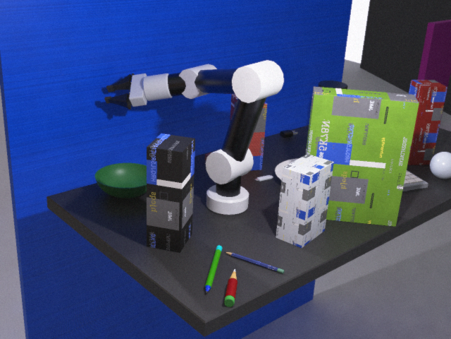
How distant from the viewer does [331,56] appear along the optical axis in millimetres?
2016

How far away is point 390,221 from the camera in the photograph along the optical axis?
123.4 cm

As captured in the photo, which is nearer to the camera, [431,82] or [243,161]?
[243,161]

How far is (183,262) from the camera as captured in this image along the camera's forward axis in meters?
1.07

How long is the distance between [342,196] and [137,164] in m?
0.47

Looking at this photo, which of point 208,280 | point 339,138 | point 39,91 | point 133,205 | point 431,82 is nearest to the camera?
point 208,280

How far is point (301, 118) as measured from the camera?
6.634 feet

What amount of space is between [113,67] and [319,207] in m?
0.64

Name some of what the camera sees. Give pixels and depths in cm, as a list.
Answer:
- box (426, 119): 150.5 cm

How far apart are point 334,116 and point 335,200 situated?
0.589 ft

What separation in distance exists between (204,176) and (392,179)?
44.5cm

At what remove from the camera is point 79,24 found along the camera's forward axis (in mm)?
1367

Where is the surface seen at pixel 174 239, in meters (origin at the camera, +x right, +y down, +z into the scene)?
(-0.093, 0.127, 1.092)

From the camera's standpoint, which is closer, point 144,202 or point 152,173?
point 152,173

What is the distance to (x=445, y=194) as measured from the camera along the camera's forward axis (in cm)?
139.7

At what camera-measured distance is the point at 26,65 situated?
131.6cm

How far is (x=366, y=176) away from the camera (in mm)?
1201

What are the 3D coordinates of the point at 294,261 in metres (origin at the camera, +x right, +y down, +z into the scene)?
(0.127, 0.168, 1.094)
